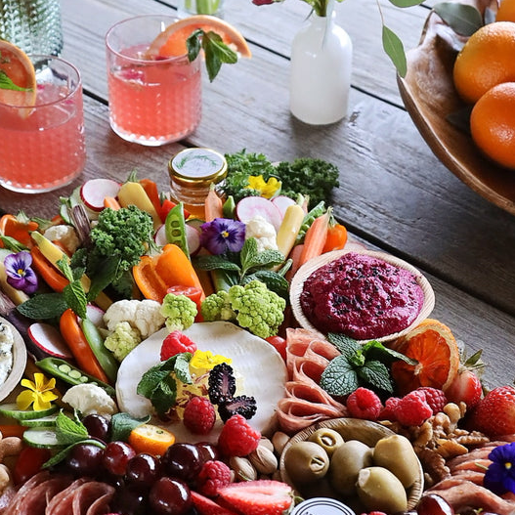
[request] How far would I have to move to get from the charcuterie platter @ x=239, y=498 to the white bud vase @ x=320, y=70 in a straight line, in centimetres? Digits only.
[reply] 44.5
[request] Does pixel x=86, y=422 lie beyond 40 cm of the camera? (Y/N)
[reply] Y
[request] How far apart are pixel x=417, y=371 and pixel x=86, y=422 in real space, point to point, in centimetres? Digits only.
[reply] 20.9
